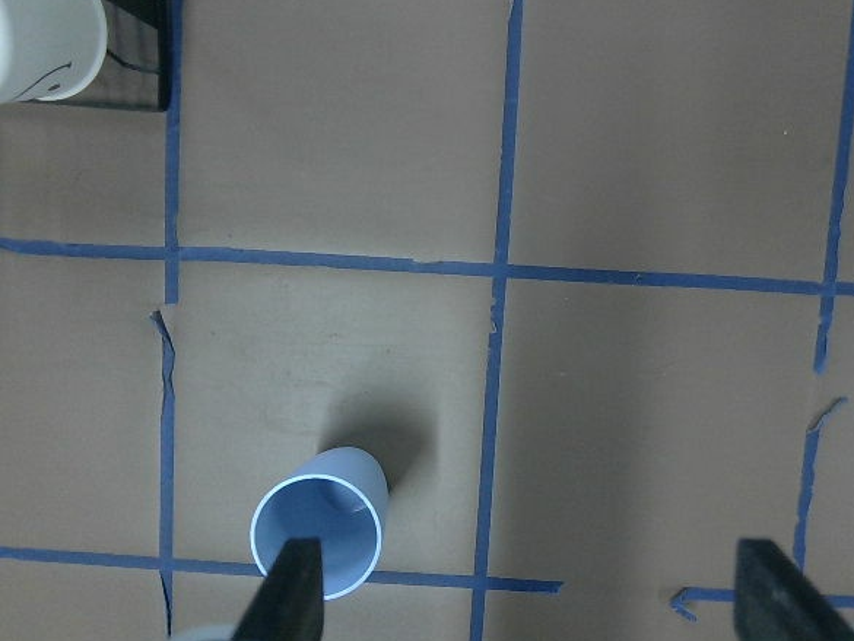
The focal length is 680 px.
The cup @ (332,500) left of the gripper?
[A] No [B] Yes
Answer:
B
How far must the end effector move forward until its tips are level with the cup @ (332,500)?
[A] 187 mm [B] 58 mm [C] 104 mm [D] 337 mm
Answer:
D
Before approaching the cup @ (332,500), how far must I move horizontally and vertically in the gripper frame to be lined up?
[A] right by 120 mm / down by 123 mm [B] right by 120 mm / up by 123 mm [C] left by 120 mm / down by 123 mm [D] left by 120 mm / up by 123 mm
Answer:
C
